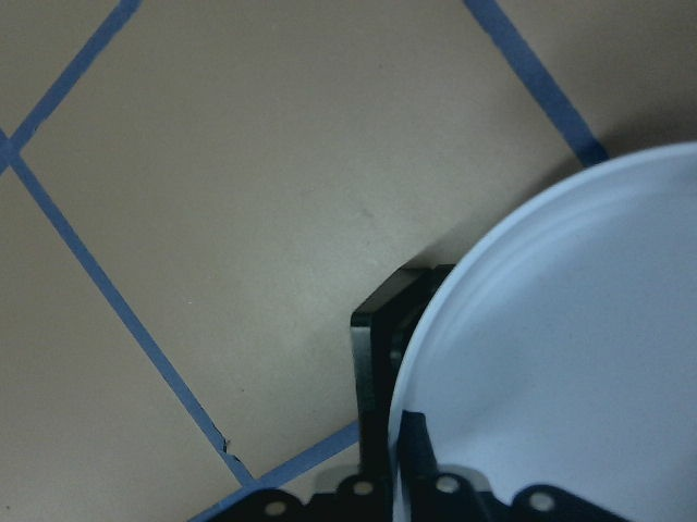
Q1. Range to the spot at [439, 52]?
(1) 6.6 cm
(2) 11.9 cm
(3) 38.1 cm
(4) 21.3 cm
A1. 4

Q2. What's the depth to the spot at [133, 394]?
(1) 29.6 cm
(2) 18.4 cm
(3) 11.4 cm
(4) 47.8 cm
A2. 1

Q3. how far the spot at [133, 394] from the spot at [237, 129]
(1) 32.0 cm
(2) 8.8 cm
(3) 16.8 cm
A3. 3

